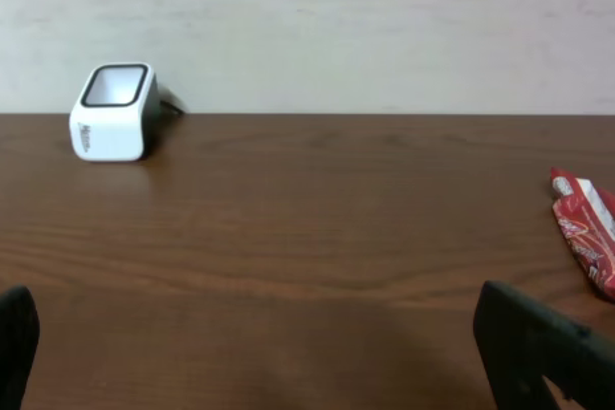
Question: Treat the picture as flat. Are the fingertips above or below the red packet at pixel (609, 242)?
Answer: In the picture, the fingertips are below the red packet at pixel (609, 242).

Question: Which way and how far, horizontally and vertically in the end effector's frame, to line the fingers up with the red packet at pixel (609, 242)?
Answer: Move the gripper 10.9 inches to the right and 4.6 inches down.

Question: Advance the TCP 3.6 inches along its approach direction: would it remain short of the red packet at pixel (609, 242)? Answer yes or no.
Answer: Yes.

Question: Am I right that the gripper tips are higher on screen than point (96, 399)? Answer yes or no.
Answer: Yes.

